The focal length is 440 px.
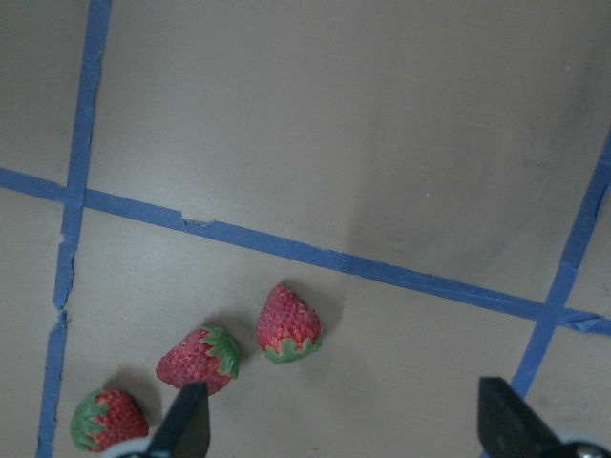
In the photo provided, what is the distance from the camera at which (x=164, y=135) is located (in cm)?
21.0

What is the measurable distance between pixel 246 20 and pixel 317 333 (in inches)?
5.72

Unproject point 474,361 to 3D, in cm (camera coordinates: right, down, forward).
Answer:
(8.6, 6.7, 22.6)

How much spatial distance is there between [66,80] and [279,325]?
15.1cm

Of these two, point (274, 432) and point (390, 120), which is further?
point (274, 432)

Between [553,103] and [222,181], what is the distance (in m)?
0.154

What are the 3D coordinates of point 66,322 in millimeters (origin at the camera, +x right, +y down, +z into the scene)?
(-128, 49, 236)

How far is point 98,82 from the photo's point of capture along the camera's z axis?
206 mm

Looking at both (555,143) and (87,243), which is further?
(87,243)

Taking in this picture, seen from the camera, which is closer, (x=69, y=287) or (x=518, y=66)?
(x=518, y=66)

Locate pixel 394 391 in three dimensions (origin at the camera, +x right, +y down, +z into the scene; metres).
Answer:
(0.046, 0.085, 0.233)

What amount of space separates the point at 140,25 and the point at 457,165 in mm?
158

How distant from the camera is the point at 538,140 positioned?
0.200 m

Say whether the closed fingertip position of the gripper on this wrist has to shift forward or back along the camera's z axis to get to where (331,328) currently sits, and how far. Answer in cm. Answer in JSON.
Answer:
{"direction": "forward", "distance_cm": 6.7}

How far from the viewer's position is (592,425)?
0.756 feet

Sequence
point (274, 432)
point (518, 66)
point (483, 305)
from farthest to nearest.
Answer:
point (274, 432)
point (483, 305)
point (518, 66)

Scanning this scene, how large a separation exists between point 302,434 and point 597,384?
0.155 m

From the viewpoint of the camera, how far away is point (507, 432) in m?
0.125

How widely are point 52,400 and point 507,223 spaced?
260 millimetres

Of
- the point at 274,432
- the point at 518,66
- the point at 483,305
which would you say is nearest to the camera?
the point at 518,66

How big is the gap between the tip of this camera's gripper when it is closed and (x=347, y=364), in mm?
73

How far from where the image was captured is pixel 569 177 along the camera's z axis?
0.666ft

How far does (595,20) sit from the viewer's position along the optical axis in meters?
0.187

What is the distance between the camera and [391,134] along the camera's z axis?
0.203 m

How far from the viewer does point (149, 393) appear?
0.798 feet

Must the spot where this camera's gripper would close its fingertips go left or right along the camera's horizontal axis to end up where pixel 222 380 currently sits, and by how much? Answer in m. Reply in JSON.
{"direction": "left", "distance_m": 0.052}

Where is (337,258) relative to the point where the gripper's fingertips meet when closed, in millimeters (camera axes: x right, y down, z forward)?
(3, -44, 58)
